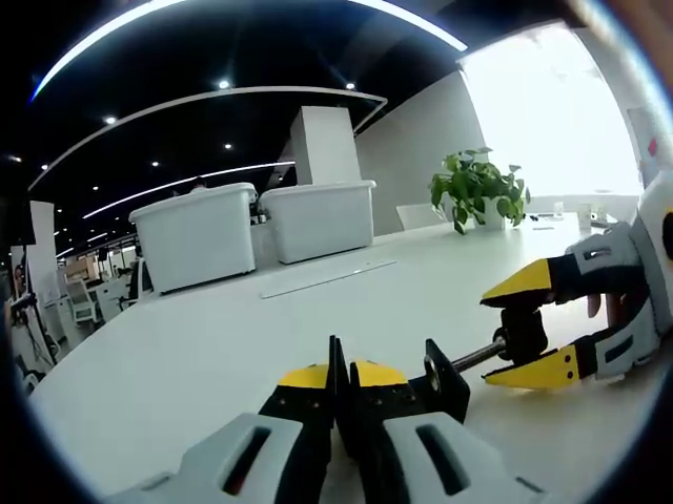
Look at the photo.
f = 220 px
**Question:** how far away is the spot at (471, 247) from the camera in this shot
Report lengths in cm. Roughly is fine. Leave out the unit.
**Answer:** 50

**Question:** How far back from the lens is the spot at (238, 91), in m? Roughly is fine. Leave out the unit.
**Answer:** 1.95

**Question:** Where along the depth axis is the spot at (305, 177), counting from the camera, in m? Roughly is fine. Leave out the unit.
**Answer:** 2.93

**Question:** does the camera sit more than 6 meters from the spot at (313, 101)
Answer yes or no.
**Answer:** No

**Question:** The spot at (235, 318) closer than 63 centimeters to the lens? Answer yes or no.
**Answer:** Yes

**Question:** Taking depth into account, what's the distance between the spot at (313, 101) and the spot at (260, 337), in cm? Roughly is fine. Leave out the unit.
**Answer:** 356

